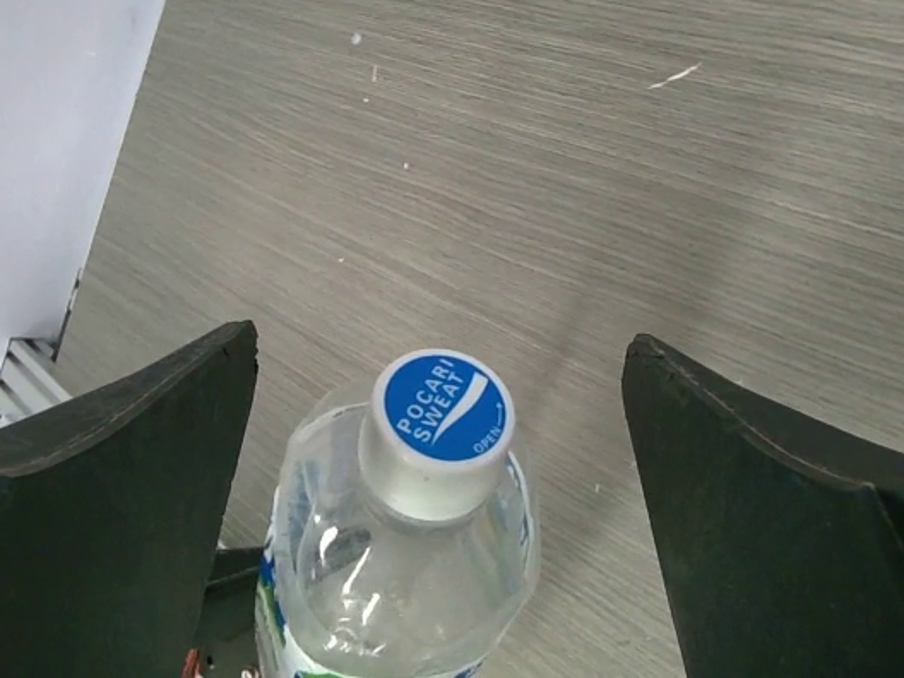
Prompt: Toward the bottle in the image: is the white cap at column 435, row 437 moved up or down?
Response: Down.

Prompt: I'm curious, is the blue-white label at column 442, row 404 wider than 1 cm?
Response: Yes.

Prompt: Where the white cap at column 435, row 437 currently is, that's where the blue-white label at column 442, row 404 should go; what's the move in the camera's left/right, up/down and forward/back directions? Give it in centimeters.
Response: Left by 0.1 cm, down by 0.5 cm, back by 0.6 cm.

